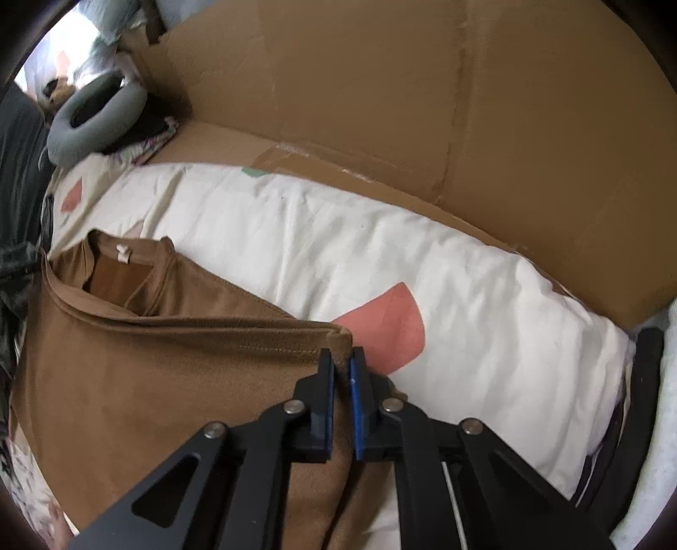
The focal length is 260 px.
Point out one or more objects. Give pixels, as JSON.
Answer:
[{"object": "grey ring-shaped neck pillow", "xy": [91, 116]}]

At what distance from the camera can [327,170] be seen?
0.25 m

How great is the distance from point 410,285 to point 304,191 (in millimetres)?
126

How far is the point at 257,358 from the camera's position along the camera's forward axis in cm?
15.1

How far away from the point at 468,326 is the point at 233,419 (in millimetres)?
160

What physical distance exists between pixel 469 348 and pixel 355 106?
0.20m

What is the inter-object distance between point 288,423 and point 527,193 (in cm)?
19.3

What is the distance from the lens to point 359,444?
0.219ft

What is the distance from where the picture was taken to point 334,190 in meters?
0.22

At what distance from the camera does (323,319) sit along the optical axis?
6.60 inches

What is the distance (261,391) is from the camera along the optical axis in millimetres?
142

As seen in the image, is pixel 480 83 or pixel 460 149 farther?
pixel 460 149

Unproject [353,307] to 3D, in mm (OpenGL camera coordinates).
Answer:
(8, -14, -169)

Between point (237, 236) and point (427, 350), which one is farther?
point (237, 236)

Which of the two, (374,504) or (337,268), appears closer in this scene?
(374,504)

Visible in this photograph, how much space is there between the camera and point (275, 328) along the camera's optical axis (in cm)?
14.7

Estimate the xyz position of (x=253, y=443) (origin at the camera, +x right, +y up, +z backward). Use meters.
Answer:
(-0.024, -0.043, -0.059)

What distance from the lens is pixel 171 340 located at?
0.499ft
